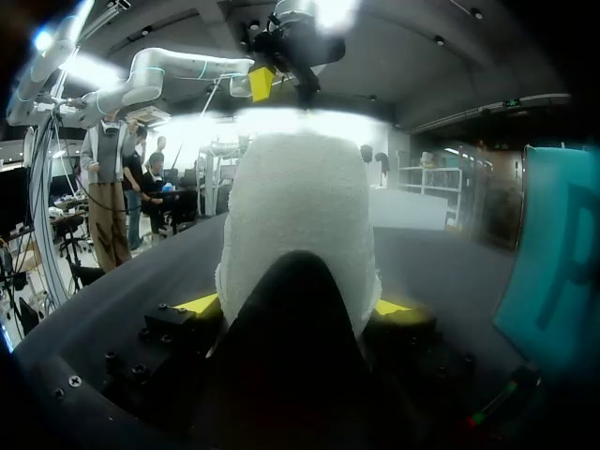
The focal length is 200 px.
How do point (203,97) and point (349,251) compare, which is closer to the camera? point (349,251)
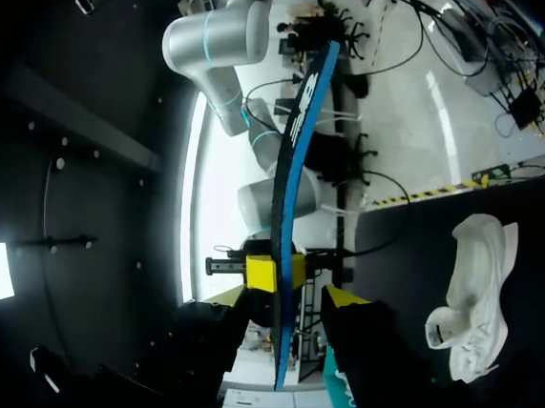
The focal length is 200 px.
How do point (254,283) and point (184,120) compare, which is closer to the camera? point (254,283)
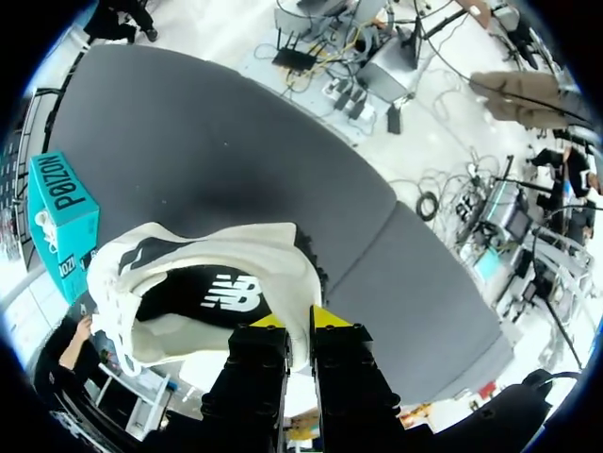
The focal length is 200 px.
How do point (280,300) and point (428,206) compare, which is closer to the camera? point (280,300)
